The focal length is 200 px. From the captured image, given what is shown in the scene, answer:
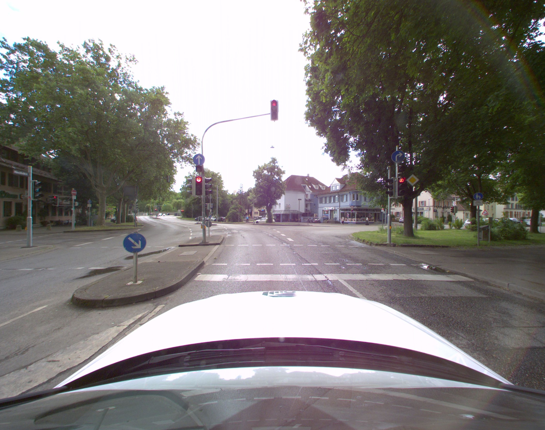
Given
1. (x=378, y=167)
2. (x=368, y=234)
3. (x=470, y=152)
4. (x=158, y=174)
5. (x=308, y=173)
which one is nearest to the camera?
(x=470, y=152)

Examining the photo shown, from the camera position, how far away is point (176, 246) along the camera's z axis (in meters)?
10.5

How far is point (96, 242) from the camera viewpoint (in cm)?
1244

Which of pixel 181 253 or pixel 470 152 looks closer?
pixel 181 253

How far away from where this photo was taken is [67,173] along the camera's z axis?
26.1 metres

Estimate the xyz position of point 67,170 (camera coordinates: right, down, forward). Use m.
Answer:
(-26.94, -5.48, 26.30)

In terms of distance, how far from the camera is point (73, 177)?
24.4 m

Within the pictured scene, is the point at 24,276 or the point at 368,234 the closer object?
the point at 24,276

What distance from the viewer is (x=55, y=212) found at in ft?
96.9

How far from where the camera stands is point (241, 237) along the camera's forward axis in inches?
535

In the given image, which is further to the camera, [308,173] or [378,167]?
[308,173]

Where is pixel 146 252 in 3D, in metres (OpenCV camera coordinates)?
(-5.54, 1.65, 8.69)

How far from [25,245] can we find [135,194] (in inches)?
640

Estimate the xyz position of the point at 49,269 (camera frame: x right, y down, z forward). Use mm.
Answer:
(-6752, 1653, 6079)

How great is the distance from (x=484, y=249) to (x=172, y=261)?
13.9 m

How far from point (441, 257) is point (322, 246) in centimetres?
459

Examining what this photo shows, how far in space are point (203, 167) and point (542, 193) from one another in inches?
1050

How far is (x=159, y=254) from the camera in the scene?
27.6 ft

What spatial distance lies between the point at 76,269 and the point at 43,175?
109ft

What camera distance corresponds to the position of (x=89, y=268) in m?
6.13

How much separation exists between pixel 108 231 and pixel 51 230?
5.47 m

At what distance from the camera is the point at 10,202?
2180 cm

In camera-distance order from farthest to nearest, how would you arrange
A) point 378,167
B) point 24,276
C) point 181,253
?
point 378,167 > point 181,253 > point 24,276
